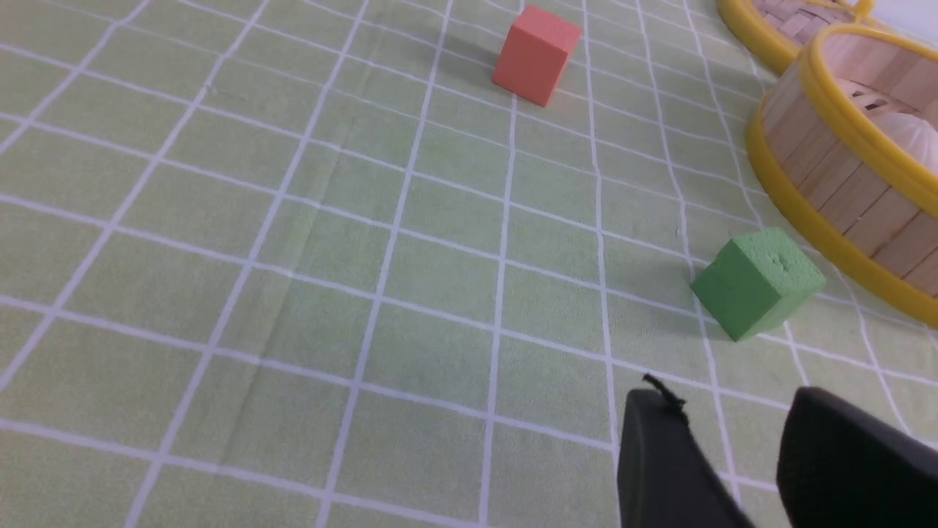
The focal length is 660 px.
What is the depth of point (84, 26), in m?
0.301
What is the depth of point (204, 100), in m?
0.295
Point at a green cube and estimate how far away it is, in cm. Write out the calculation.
Position in the image: (760, 279)
Edge pixels: (714, 317), (797, 246)
Span in pixels = √((797 − 714)² + (317 − 246)²) = 109 px
True span ≈ 4.9 cm
Depth = focal length × true span ÷ span in pixels = 660 × 4.9 ÷ 109 = 29.7 cm
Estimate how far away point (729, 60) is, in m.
0.515
